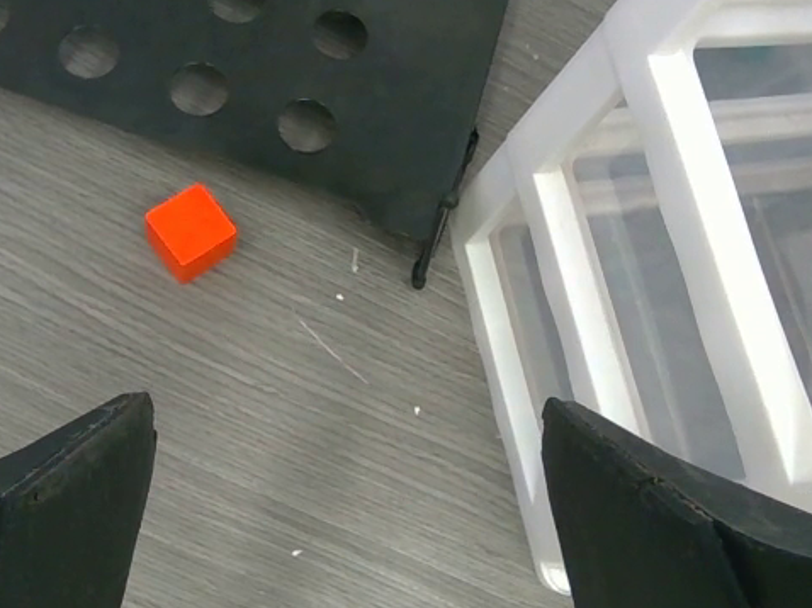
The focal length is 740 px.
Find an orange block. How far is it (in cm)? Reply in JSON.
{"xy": [191, 226], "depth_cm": 27.1}
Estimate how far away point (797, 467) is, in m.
0.160
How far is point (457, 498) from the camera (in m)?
0.291
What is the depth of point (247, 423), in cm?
28.0
